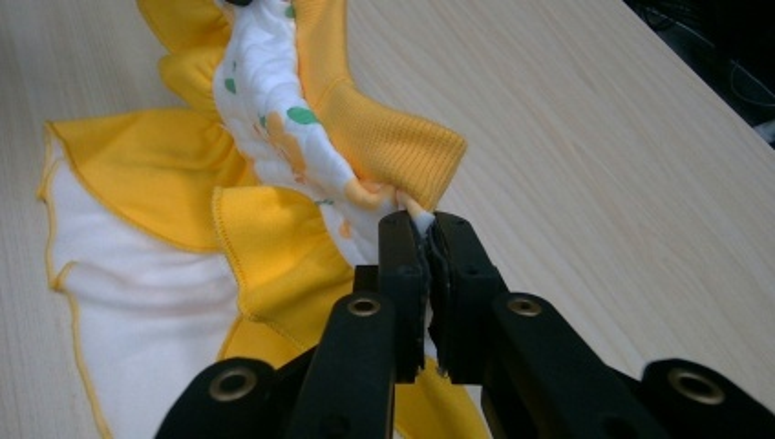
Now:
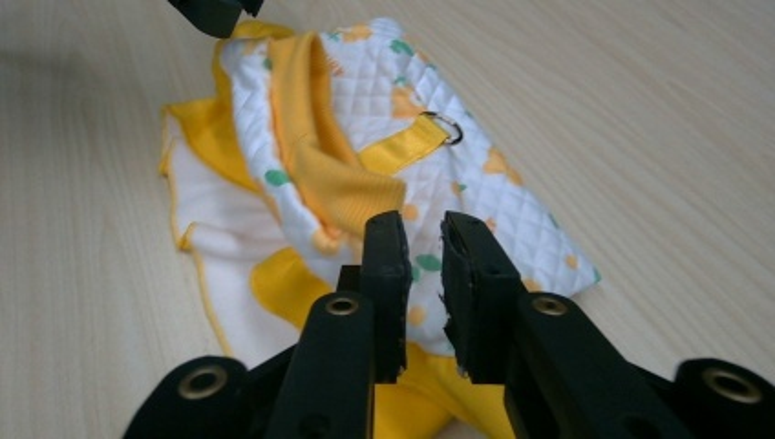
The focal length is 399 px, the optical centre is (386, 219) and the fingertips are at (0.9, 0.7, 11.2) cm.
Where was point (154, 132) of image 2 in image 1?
[36, 147]
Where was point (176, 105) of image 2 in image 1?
[60, 123]
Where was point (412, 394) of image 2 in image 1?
out of view
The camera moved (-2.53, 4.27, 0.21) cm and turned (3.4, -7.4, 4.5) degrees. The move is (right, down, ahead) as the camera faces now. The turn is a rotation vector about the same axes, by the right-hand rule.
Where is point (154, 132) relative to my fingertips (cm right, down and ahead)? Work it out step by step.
Same point in image 1: (36, 147)
Lens distortion: small
Corrected for the turn = (36, 147) rotated by (-3.4, 7.4, -4.5) degrees = (117, 200)
Parallax in y = 200 - 132 = 68 px
Pixels from centre = 200 - 219 = -19 px
Depth = (focal length * move down - pixels from centre * move ahead) / parallax = (399 * 4.27 - (-19) * 0.21) / 68 = (1703.73 - (-3.99)) / 68 = 1707.72 / 68 = 25.1 cm
Right of the camera: about -14.8 cm
Down from the camera: about -5.5 cm
Offset = (right, down, depth) - fingertips = (-14.8, -5.5, 25.1) - (0.9, 0.7, 11.2) = (-15.7, -6.2, 13.9) cm
If I closed now, would that point be between the fingertips? no
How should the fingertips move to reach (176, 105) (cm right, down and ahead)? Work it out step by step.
Same point in image 1: (60, 123)
Lens distortion: small
Corrected for the turn = (60, 123) rotated by (-3.4, 7.4, -4.5) degrees = (136, 176)
Parallax in y = 176 - 105 = 71 px
Pixels from centre = 176 - 219 = -43 px
Depth = (focal length * move down - pixels from centre * move ahead) / parallax = (399 * 4.27 - (-43) * 0.21) / 71 = (1703.73 - (-9.03)) / 71 = 1712.76 / 71 = 24.1 cm
Right of the camera = (x - centre x) * depth / focal length = (176 - 386) * 24.1 / 399 = -12.7 cm
Down from the camera = (y - centre y) * depth / focal length = (105 - 219) * 24.1 / 399 = -6.9 cm
Offset = (right, down, depth) - fingertips = (-12.7, -6.9, 24.1) - (0.9, 0.7, 11.2) = (-13.6, -7.6, 12.9) cm
If I closed now, would that point be between the fingertips? no
